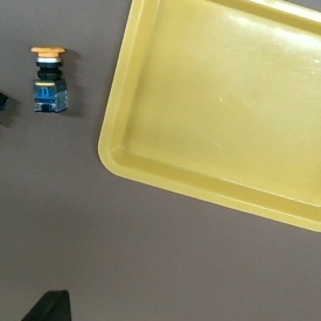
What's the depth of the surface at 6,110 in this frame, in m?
0.623m
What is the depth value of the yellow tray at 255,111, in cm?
56.4cm
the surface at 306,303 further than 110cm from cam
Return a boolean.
false
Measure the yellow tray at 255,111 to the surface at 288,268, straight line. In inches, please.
8.9in
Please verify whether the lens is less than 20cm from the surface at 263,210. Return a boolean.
false
